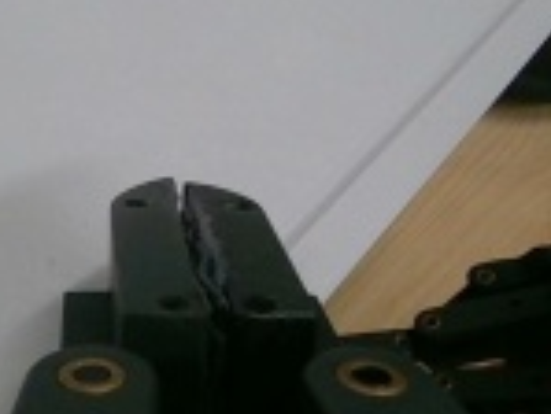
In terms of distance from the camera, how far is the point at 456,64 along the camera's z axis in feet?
0.57

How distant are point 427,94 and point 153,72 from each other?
5.7 centimetres

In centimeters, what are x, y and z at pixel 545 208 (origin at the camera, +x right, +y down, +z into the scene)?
(13.9, 0.2, 46.8)

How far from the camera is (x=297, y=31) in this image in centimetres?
15.5

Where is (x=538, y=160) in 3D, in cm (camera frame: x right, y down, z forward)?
(14.0, -2.5, 48.7)

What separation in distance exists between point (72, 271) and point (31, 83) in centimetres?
3.1

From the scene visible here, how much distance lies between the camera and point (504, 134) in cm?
48.2

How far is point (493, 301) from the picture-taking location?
0.25 m

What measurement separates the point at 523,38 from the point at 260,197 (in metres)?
0.09

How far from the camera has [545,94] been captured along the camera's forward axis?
498 mm

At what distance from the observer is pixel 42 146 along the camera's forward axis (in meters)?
0.12

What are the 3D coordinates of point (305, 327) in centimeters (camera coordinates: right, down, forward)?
(0.2, 1.1, 7.8)

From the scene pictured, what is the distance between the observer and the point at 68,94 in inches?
4.78

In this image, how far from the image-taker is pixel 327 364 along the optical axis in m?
0.07

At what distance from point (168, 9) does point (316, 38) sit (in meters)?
0.03

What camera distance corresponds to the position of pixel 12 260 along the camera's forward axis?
0.341 ft

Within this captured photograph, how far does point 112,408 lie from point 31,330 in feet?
0.13
